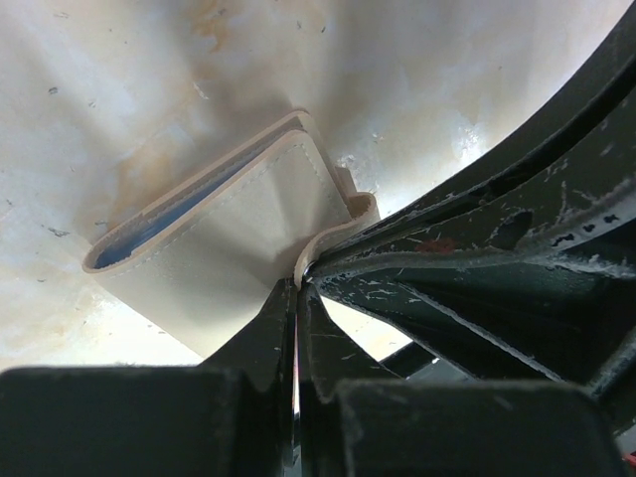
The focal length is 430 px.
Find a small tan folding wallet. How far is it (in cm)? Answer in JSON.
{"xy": [234, 233], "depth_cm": 12.5}
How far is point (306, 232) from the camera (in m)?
0.14
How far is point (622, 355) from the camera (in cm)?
7.6
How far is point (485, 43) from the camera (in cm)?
14.3
